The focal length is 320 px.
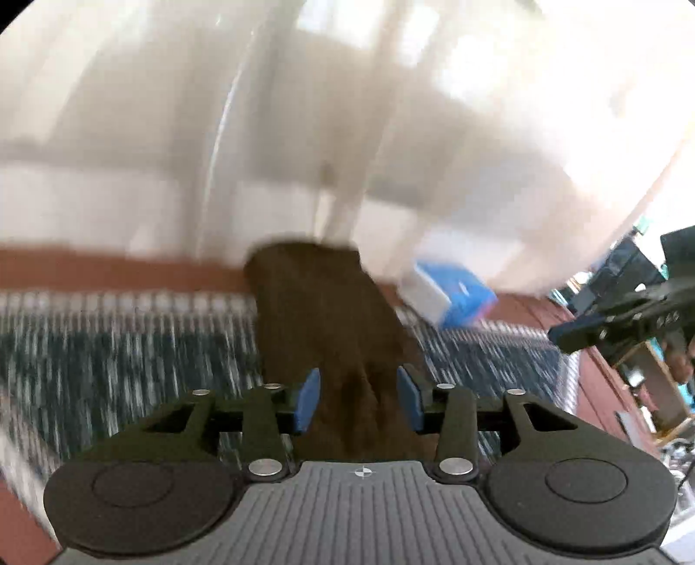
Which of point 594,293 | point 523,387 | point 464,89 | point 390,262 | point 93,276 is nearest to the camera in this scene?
point 93,276

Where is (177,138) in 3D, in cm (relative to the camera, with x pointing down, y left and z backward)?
(-16.7, 19.3, -27.7)

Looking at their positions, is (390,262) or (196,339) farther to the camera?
(390,262)

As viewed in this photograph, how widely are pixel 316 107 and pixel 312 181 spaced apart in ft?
0.330

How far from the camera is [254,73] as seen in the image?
252 millimetres

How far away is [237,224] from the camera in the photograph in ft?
1.284

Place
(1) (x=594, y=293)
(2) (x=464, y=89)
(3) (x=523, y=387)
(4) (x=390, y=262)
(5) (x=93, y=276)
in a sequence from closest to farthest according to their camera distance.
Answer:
(5) (x=93, y=276) → (2) (x=464, y=89) → (3) (x=523, y=387) → (4) (x=390, y=262) → (1) (x=594, y=293)

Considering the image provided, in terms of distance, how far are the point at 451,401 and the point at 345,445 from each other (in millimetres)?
198

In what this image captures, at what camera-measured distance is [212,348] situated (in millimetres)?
292

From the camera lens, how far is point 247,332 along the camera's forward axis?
0.325 m

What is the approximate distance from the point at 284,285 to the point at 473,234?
13.91 inches

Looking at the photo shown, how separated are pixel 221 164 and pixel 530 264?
635mm

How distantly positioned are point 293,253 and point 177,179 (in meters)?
0.178

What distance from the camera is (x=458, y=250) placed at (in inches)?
22.21

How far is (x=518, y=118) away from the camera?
37.5cm

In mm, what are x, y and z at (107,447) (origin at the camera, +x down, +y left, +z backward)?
(36, 60, -53)

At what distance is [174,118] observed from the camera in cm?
25.8

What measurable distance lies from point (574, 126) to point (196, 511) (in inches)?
24.05

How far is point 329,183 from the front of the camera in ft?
1.296

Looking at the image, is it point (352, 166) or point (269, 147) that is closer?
point (269, 147)

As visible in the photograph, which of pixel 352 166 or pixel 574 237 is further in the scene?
pixel 574 237

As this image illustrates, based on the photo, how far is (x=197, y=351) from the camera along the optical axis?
0.281 m

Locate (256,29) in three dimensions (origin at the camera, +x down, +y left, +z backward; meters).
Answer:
(-0.249, 0.096, -0.214)
